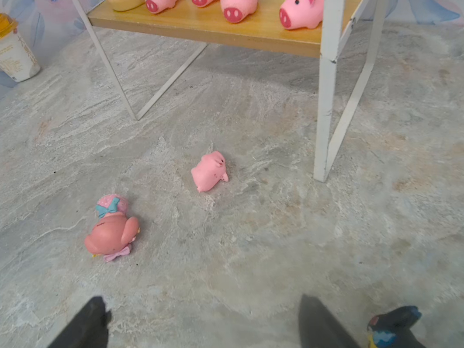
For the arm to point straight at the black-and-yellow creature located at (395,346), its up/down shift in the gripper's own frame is 104 mm down.
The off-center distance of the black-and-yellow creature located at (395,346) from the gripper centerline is 121 mm right.
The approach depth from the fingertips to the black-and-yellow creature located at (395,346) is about 54 mm.
